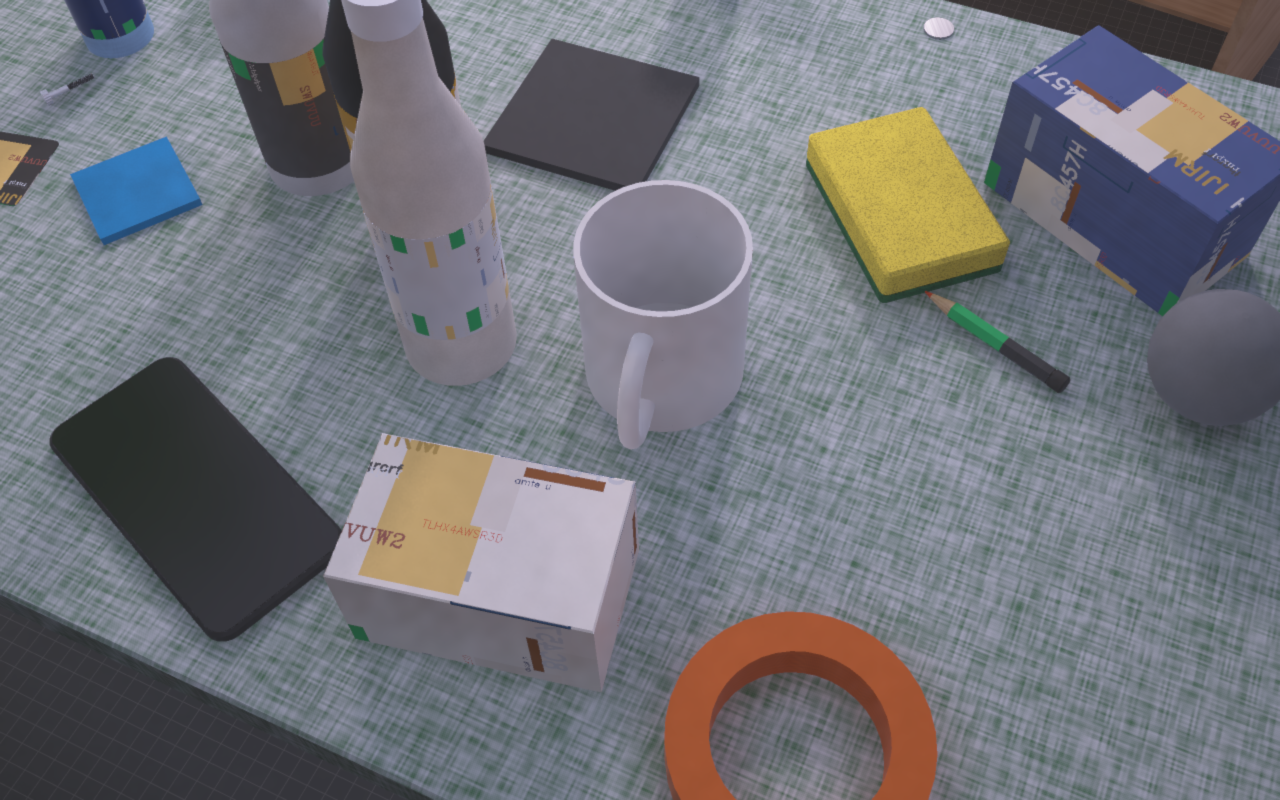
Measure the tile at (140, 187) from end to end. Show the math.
Physical span ≈ 5.8 cm
Endpoints: (87, 209), (183, 170)
Span in pixels = √((183 - 87)² + (209 - 170)²) = 104 px
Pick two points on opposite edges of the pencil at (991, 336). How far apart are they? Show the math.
Physical span ≈ 8.8 cm
Endpoints: (926, 293), (1066, 386)
Span in pixels = √((1066 - 926)² + (386 - 293)²) = 168 px
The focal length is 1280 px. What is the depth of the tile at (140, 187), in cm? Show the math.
Depth = focal length × physical span / span in pixels = 1280 × 5.8 / 104 = 71.4 cm
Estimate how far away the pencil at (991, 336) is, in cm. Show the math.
Depth = focal length × physical span / span in pixels = 1280 × 8.8 / 168 = 67.0 cm
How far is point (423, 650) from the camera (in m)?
0.580
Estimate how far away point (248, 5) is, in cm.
64.2
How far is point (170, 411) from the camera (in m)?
0.653
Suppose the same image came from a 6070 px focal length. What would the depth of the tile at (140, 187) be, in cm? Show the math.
Depth = focal length × physical span / span in pixels = 6070 × 5.8 / 104 = 338.5 cm
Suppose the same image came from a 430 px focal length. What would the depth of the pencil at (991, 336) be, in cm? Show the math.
Depth = focal length × physical span / span in pixels = 430 × 8.8 / 168 = 22.5 cm
